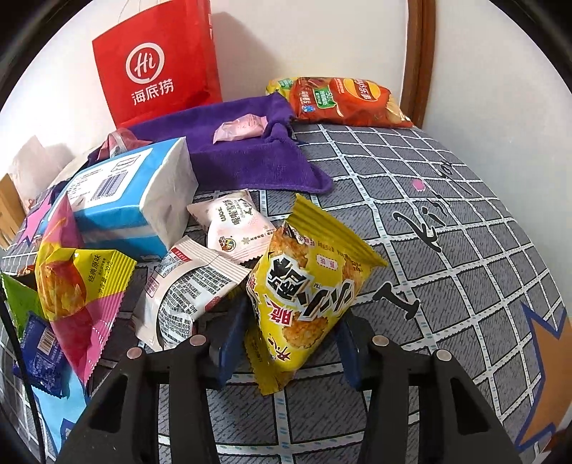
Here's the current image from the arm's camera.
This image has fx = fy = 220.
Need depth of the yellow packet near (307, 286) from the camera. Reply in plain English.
The camera sees the yellow packet near (307, 286) at a depth of 7.2 cm.

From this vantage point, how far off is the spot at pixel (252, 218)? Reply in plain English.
Seen from the camera, the spot at pixel (252, 218) lies at a depth of 14.5 cm.

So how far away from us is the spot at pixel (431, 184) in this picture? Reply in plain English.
The spot at pixel (431, 184) is at a depth of 19.5 cm.

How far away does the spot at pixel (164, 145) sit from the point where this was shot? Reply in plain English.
In camera coordinates, the spot at pixel (164, 145) has a depth of 14.1 cm.

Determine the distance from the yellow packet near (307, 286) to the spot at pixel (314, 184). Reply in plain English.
The 3D distance between the yellow packet near (307, 286) and the spot at pixel (314, 184) comes to 12.5 cm.

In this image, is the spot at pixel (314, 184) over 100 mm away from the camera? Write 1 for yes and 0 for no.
1

